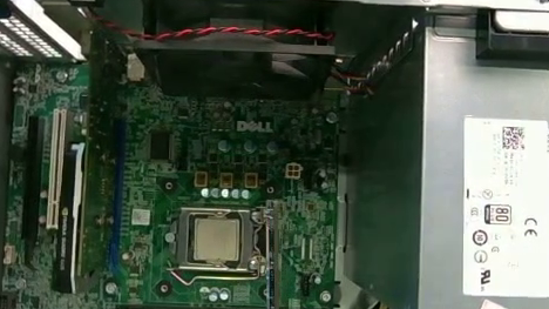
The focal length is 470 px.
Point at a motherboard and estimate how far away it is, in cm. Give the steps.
Location: (167, 217)
Edge pixels: (7, 211), (336, 231)
Span in pixels = √((336 - 7)² + (231 - 211)²) = 330 px
True span ≈ 24.2 cm
Distance = focal length × true span / span in pixels = 470 × 24.2 / 330 = 34.5 cm
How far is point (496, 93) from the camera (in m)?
0.206
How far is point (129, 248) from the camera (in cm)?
34.0
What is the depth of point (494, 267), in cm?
20.2
